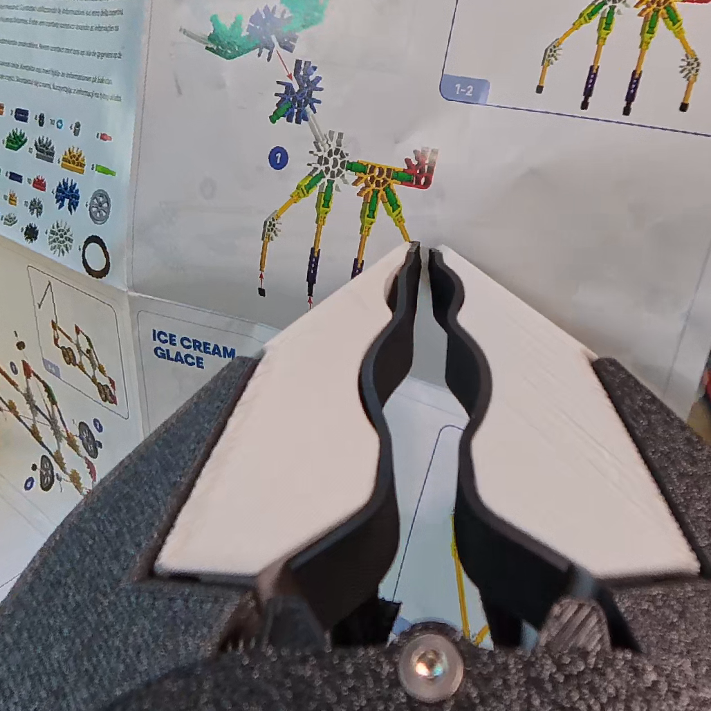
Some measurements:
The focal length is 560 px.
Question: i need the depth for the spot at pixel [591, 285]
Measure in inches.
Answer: approx. 5.2 in

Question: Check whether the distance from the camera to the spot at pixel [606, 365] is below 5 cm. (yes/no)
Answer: no

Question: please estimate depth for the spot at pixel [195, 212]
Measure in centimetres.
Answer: approx. 19.2 cm

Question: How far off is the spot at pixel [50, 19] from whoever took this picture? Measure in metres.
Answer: approx. 0.235 m

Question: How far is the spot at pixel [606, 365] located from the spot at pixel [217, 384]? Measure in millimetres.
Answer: approx. 65 mm

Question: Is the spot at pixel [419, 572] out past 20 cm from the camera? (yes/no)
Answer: no

